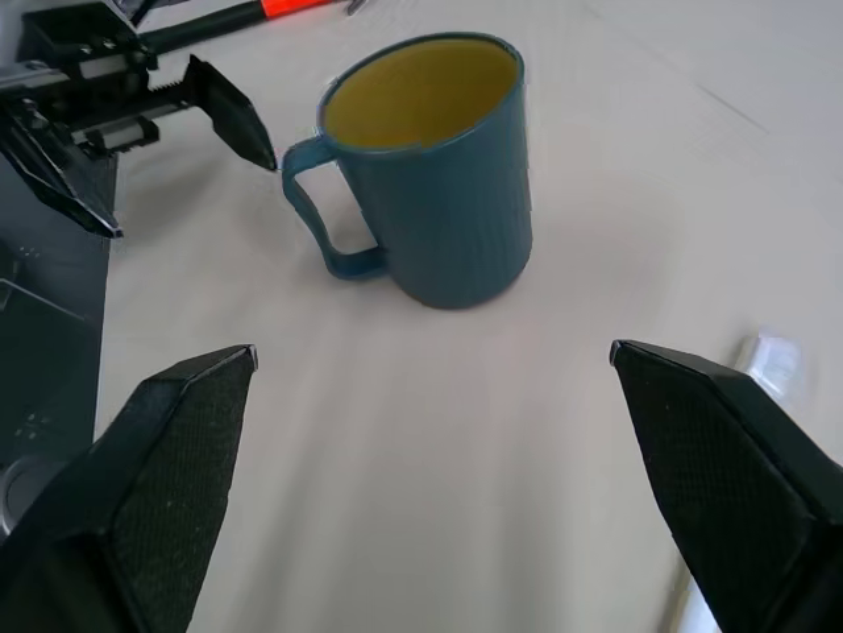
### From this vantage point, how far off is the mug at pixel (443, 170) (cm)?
About 18.6 cm.

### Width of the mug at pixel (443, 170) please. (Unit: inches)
About 3.9 in, judging by the image.

